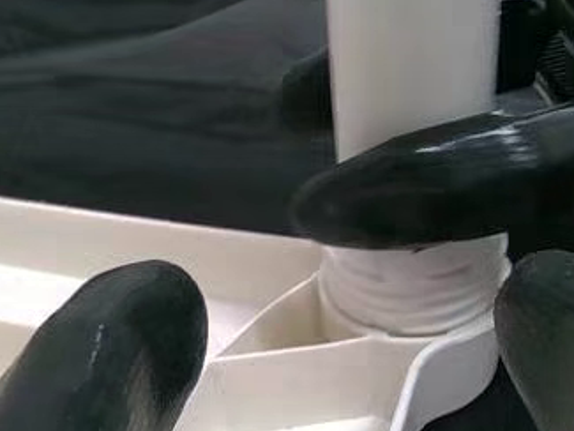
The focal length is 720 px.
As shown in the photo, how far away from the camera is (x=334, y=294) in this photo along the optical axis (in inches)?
7.00

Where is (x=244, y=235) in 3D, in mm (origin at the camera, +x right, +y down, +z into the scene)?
(-13, 6, 218)

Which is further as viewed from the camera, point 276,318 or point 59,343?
point 276,318

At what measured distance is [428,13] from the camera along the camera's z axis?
0.490ft

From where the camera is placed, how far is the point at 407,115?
15.8cm

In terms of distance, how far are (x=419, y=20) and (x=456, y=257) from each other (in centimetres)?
5.3

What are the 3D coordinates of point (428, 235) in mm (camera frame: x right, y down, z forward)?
(30, 4, 149)

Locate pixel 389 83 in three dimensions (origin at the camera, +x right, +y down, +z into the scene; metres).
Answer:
(0.023, -0.029, 0.156)

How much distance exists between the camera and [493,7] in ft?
0.515

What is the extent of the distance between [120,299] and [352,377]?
10.0 cm

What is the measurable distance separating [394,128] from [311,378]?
6.6 centimetres

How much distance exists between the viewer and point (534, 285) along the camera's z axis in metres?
0.091

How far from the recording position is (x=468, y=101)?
160 mm

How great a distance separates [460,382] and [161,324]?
11.0cm

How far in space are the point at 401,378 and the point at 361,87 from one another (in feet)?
0.228

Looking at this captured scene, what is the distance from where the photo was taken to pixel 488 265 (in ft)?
0.552

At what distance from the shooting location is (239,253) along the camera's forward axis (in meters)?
0.216

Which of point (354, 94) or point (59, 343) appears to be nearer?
point (59, 343)

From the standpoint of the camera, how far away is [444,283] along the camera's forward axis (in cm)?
16.5

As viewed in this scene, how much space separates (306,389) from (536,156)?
0.267 ft
